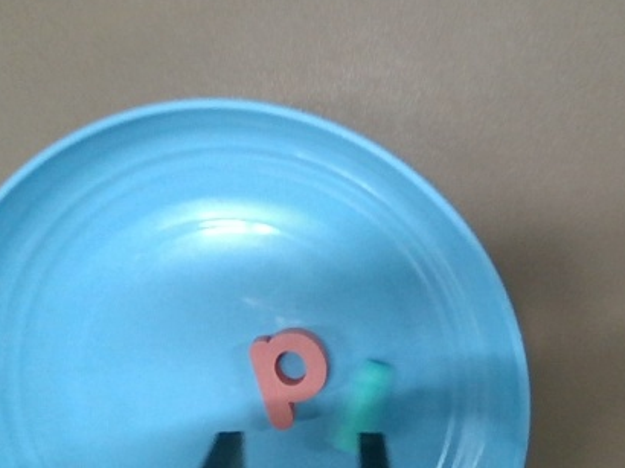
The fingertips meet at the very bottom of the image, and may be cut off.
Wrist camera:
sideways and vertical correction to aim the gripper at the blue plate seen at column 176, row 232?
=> Left: 4.5 cm / up: 6.2 cm.
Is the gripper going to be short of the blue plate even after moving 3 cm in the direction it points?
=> Yes.
